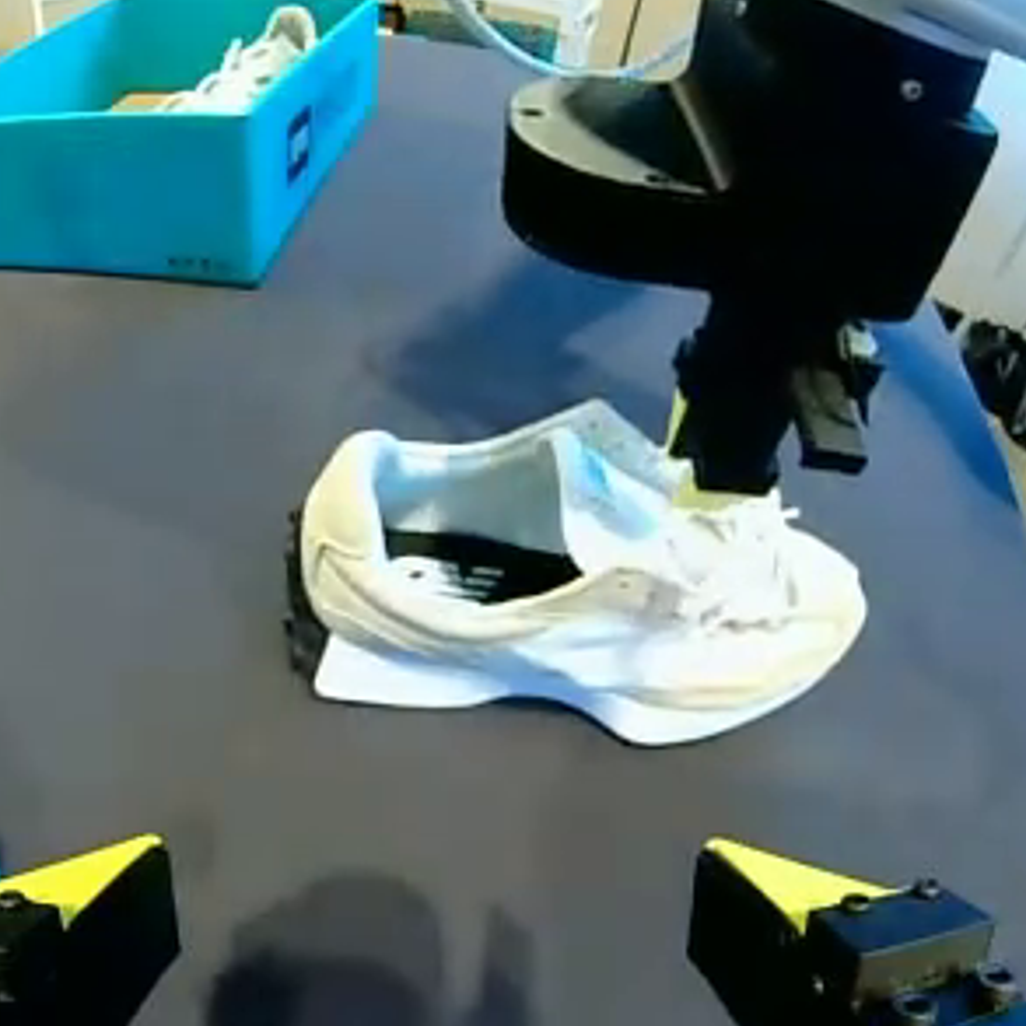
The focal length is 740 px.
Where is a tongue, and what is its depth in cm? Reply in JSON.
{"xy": [614, 516], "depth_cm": 29.4}
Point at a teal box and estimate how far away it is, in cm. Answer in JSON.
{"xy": [40, 176], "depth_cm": 41.7}
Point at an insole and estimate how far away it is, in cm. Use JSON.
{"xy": [467, 569], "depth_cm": 33.9}
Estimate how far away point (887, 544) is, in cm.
43.6
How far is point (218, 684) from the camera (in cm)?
33.7
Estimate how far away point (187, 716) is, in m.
0.327
